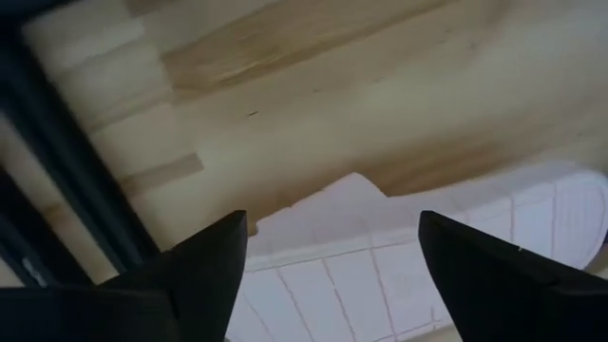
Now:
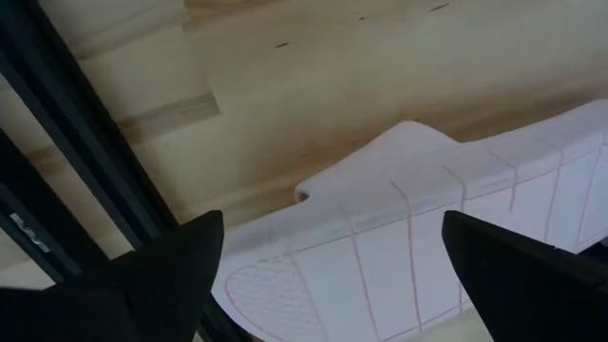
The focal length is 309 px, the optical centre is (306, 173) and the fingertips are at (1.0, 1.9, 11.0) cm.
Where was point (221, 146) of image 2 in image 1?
[205, 196]
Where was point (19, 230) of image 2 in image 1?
[27, 272]
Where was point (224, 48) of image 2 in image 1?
[205, 118]
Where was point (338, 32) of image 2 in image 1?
[298, 102]
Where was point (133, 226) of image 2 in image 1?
[126, 264]
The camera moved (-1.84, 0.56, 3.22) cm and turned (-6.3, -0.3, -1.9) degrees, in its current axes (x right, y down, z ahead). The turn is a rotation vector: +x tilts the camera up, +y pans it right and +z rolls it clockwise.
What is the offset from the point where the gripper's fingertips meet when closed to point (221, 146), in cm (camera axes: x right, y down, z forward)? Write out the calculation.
Match in image 1: (205, 196)
Lens distortion: small
Without the rotation = (205, 196) rotated by (6.3, 0.3, 1.9) degrees = (207, 159)
Disparity in x = 207 − 221 = -14 px
Pixels from centre = 207 − 306 = -99 px
Depth = (focal length × move right − pixels from centre × move ahead) ÷ disparity = (309 × (-1.84) − (-99) × 3.22) ÷ (-14) = (-568.56 − (-318.78)) ÷ (-14) = -249.78 ÷ (-14) = 17.8 cm
Right of the camera = (x − centre x) × depth ÷ focal length = (221 − 306) × 17.8 ÷ 309 = -4.9 cm
Down from the camera = (y − centre y) × depth ÷ focal length = (146 − 173) × 17.8 ÷ 309 = -1.6 cm
From the fingertips = (right, down, depth) − fingertips = (-4.9, -1.6, 17.8) − (1.0, 1.9, 11.0) = (-5.9, -3.5, 6.8) cm
Between the fingers? no
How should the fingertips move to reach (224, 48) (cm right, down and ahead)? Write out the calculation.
Match in image 1: (205, 118)
Lens distortion: small
Without the rotation = (205, 118) rotated by (6.3, 0.3, 1.9) degrees = (207, 79)
Disparity in y = 79 − 48 = 31 px
Pixels from centre = 79 − 173 = -94 px
Depth = (focal length × move down − pixels from centre × move ahead) ÷ disparity = (309 × 0.56 − (-94) × 3.22) ÷ 31 = (173.04 − (-302.68)) ÷ 31 = 475.72 ÷ 31 = 15.3 cm
Right of the camera = (x − centre x) × depth ÷ focal length = (224 − 306) × 15.3 ÷ 309 = -4.1 cm
Down from the camera = (y − centre y) × depth ÷ focal length = (48 − 173) × 15.3 ÷ 309 = -6.2 cm
From the fingertips = (right, down, depth) − fingertips = (-4.1, -6.2, 15.3) − (1.0, 1.9, 11.0) = (-5.1, -8.1, 4.3) cm
Between the fingers? no
